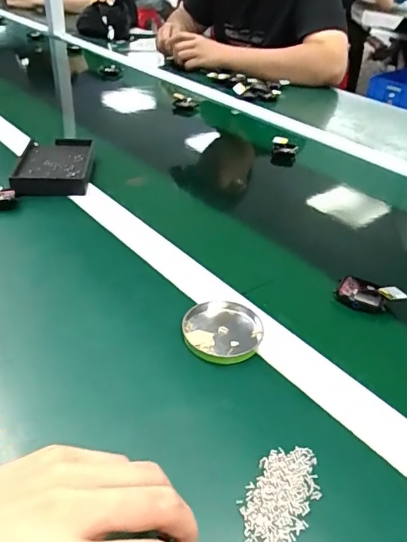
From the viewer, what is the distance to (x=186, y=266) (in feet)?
1.592

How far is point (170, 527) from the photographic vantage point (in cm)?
22.2

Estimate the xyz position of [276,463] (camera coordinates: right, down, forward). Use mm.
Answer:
(46, 123, 299)

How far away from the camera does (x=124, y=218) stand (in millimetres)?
546

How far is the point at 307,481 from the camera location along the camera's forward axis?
0.291 m

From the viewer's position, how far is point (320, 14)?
1.114 meters

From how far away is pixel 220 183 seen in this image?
1495 mm

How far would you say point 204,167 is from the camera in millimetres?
1468

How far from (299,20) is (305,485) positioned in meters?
1.149

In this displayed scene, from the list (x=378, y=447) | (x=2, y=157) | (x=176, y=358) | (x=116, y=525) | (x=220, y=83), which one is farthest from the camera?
(x=220, y=83)

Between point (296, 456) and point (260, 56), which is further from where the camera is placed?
point (260, 56)

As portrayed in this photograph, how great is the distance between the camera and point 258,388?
351mm

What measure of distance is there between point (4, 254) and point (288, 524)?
36.3 centimetres

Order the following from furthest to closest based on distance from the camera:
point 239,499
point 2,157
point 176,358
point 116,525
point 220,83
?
point 220,83, point 2,157, point 176,358, point 239,499, point 116,525

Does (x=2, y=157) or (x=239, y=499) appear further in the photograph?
(x=2, y=157)

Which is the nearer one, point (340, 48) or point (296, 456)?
point (296, 456)

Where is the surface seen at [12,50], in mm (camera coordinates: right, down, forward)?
(-767, -885, 1860)

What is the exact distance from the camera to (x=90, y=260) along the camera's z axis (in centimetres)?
46.7

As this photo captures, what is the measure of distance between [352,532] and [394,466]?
2.15 inches

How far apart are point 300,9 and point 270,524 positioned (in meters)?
1.178

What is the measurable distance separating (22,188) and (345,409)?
17.22 inches

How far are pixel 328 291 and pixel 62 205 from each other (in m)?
0.322

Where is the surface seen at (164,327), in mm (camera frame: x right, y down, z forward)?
(-32, 47, 385)
